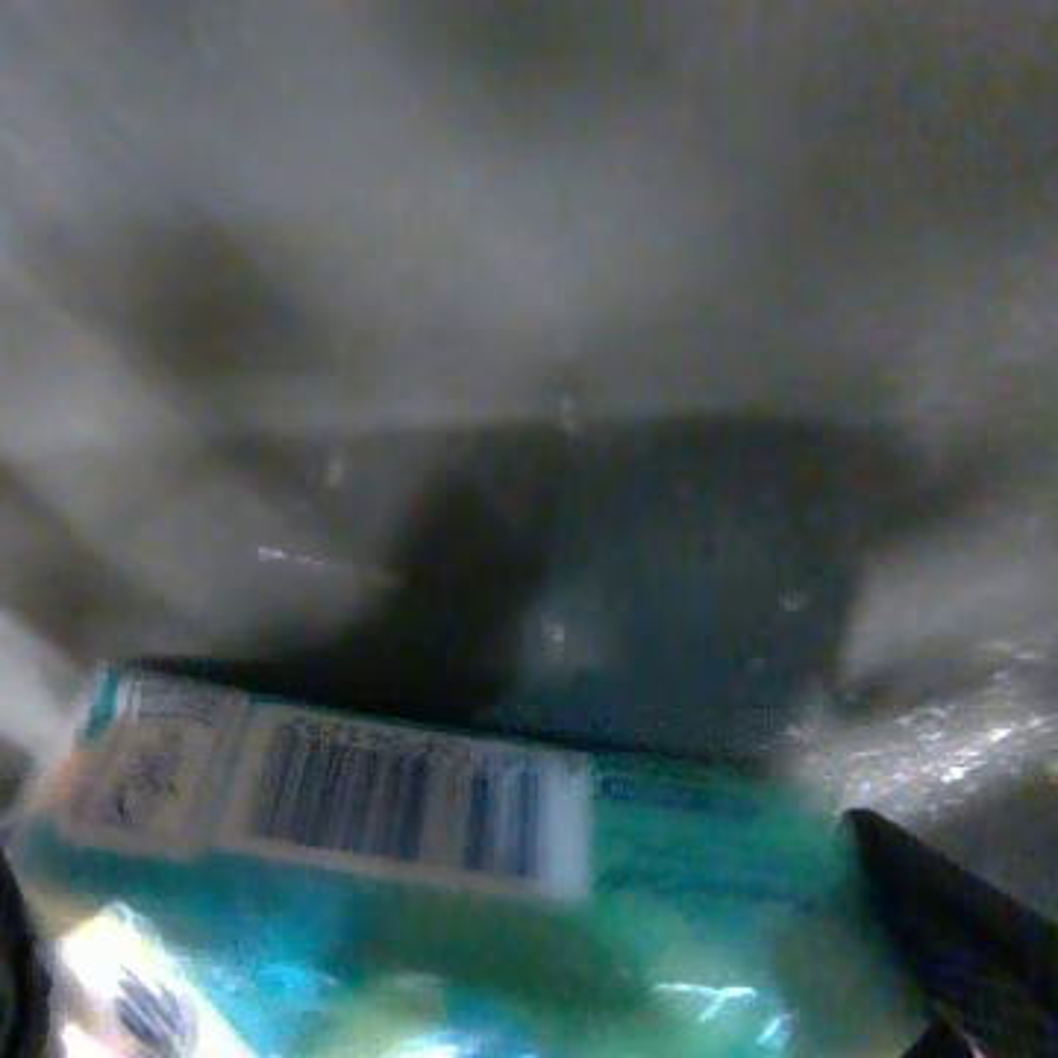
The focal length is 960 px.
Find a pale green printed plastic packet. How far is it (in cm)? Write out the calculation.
Position in the image: (333, 883)
Opposite edges: (19, 864), (850, 864)
Size in the image = 850 − 19 = 831 px
Physical size ≈ 7.2 cm
Depth = focal length × physical size ÷ size in the image = 960 × 7.2 ÷ 831 = 8.3 cm
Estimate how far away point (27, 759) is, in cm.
10.4
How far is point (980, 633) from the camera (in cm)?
9.1
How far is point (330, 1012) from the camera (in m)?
0.07
